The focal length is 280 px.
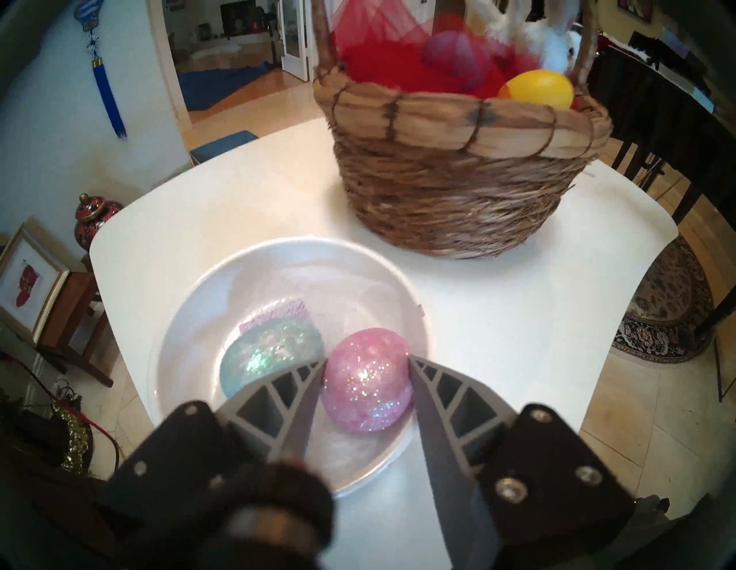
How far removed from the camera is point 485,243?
0.216 metres

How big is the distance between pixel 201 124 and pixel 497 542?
3.031 m

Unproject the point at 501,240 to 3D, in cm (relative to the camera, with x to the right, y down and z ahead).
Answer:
(10.6, -3.6, 21.5)

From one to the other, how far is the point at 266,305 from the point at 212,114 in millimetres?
3038

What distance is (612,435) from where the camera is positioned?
819 millimetres

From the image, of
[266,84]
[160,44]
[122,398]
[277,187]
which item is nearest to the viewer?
[277,187]

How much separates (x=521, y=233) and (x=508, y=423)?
183 mm

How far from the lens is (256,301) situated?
179mm

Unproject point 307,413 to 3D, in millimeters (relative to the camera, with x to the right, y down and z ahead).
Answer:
(-21, 44, 95)

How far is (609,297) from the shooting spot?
0.217m

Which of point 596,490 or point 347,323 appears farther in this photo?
point 347,323

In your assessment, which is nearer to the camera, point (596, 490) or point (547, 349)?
point (596, 490)

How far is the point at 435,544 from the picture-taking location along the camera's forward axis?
118 mm

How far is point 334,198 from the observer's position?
0.929 feet

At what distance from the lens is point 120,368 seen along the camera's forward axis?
899 millimetres

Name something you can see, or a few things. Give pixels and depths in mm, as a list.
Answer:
- pink glitter easter egg (367,382): 107 mm
- shallow white bowl (191,319): 147 mm
- blue-green glitter egg (271,350): 124 mm

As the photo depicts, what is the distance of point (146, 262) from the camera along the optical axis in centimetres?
22.5
